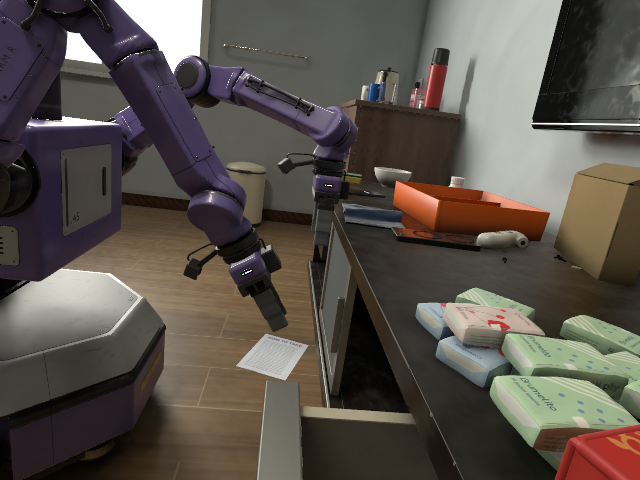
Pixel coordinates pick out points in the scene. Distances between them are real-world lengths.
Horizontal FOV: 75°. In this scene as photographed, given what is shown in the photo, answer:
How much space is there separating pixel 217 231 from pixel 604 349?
510 mm

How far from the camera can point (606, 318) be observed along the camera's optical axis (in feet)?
1.90

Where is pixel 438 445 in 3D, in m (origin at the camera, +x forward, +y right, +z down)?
(0.308, 0.087, 0.151)

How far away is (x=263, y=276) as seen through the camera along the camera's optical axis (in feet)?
2.06

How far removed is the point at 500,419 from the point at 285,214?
8.433 feet

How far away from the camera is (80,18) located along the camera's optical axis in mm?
524

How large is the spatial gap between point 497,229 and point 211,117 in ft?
7.02

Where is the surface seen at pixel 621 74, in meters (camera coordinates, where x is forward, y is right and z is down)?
(0.835, 0.601, -0.330)

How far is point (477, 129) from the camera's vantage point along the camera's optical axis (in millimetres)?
1713

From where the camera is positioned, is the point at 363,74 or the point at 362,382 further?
the point at 363,74

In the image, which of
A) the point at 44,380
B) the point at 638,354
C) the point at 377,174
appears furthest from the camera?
the point at 377,174

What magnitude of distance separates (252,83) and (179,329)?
2.687ft

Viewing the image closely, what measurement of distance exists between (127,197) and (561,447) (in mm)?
2891

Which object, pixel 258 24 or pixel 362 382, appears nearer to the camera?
pixel 362 382

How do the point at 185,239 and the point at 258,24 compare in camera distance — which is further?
the point at 258,24

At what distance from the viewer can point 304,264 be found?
2.08 metres

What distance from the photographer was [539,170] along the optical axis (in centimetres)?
126.5

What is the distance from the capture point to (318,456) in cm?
39.2

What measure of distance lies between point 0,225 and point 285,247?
1.71m

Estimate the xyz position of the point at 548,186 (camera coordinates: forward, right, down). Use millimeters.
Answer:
(1213, 662, -155)

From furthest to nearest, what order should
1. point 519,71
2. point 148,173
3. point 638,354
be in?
point 148,173
point 519,71
point 638,354

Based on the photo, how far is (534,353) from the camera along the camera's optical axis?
0.35 meters

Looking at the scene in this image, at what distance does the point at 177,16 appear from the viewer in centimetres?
249.1
